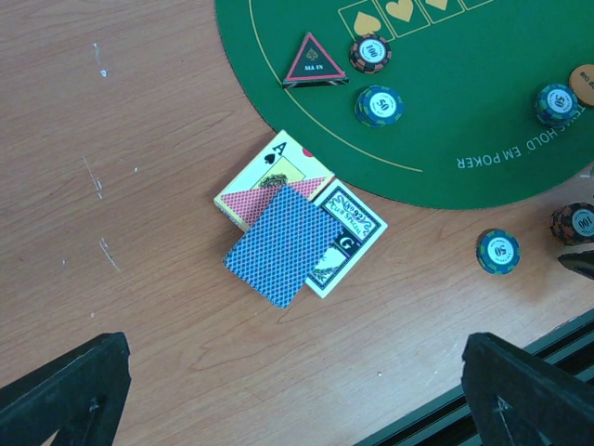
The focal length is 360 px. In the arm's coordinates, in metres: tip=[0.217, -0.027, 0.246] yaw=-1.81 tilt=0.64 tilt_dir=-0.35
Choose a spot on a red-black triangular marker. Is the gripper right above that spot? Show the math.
Red-black triangular marker: pixel (314, 69)
Where the gripper would land: (275, 315)
Error right in the image ~ 0.036 m
Error up in the image ~ 0.238 m
Image right, in the arm's axes = (cos(yaw), sin(yaw)) = (cos(-1.81), sin(-1.81)) = (-0.237, -0.972)
Image up, in the arm's axes = (-sin(yaw), cos(yaw)) = (0.972, -0.237)
Move = error right * image right + error up * image up = 0.036 * (-0.237, -0.972) + 0.238 * (0.972, -0.237) = (0.223, -0.091) m
Goal = tip + move = (0.217, -0.027) + (0.223, -0.091) = (0.440, -0.118) m
Distance to move = sqrt(0.223**2 + (-0.091)**2) = 0.241 m
Lined up (within 0.02 m)? 0.241 >= 0.02, so no
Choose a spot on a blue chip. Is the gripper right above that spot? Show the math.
Blue chip: pixel (497, 250)
Where the gripper would land: (275, 315)
Error right in the image ~ 0.212 m
Error up in the image ~ 0.059 m
Image right, in the arm's axes = (cos(yaw), sin(yaw)) = (cos(-1.81), sin(-1.81)) = (-0.237, -0.972)
Image up, in the arm's axes = (-sin(yaw), cos(yaw)) = (0.972, -0.237)
Move = error right * image right + error up * image up = 0.212 * (-0.237, -0.972) + 0.059 * (0.972, -0.237) = (0.007, -0.220) m
Goal = tip + move = (0.217, -0.027) + (0.007, -0.220) = (0.224, -0.247) m
Distance to move = sqrt(0.007**2 + (-0.220)**2) = 0.220 m
Lined up (within 0.02 m)? 0.220 >= 0.02, so no
